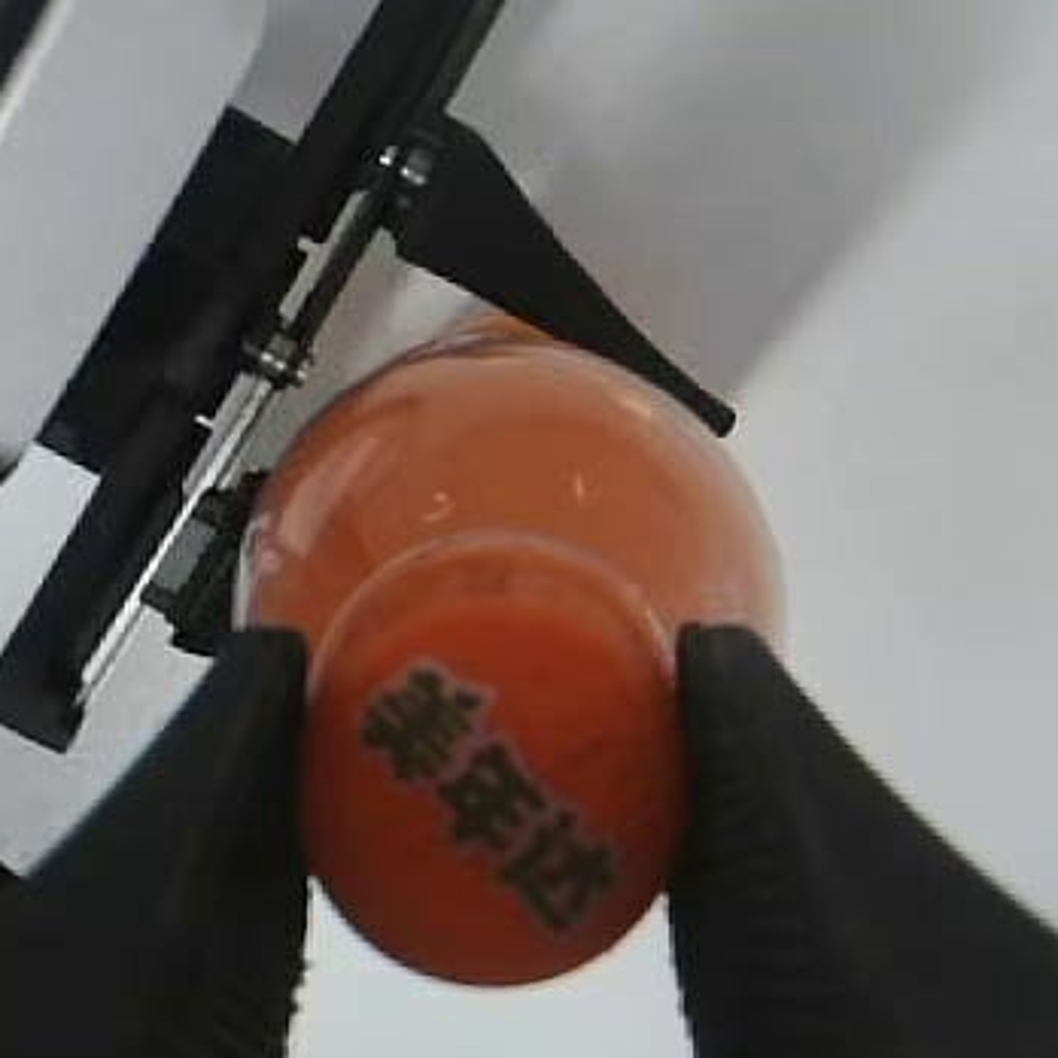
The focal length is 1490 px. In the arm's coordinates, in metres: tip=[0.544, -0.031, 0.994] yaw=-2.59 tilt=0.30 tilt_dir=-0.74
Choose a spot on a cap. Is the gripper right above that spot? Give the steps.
Cap: pixel (500, 746)
Where the gripper would land: (497, 743)
Offset right in the picture ≈ 0.001 m
Offset up in the picture ≈ 0.005 m
Picture right, in the arm's axes = (cos(yaw), sin(yaw)) = (cos(-2.59), sin(-2.59)) = (-0.852, -0.524)
Picture up, in the arm's axes = (-sin(yaw), cos(yaw)) = (0.524, -0.852)
Move = offset right · picture right + offset up · picture up = 0.001 · (-0.852, -0.524) + 0.005 · (0.524, -0.852) = (0.002, -0.005) m
Goal = tip + move = (0.544, -0.031) + (0.002, -0.005) = (0.546, -0.036) m
Distance to move = √(0.002² + (-0.005)²) = 0.005 m
Lined up (within 0.02 m)? 0.005 < 0.02, so yes
